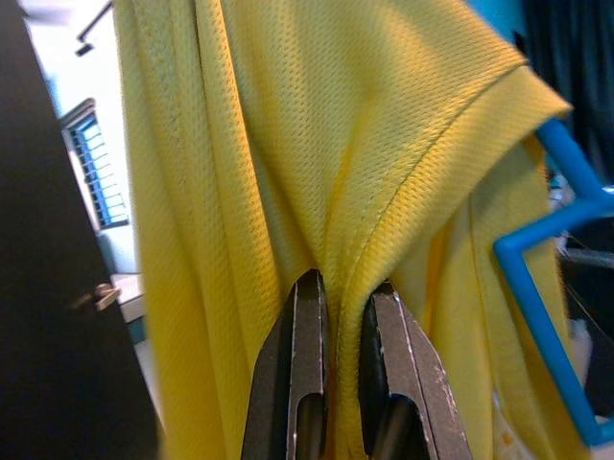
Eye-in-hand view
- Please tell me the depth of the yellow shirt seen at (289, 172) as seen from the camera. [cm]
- Roughly 10.3cm.
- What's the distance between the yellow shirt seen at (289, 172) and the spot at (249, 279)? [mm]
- Roughly 29mm.
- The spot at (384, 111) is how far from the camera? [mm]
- Roughly 94mm.
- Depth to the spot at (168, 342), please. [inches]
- Roughly 4.7in.
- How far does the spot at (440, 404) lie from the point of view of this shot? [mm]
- Roughly 67mm.
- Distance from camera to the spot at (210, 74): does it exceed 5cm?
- Yep.
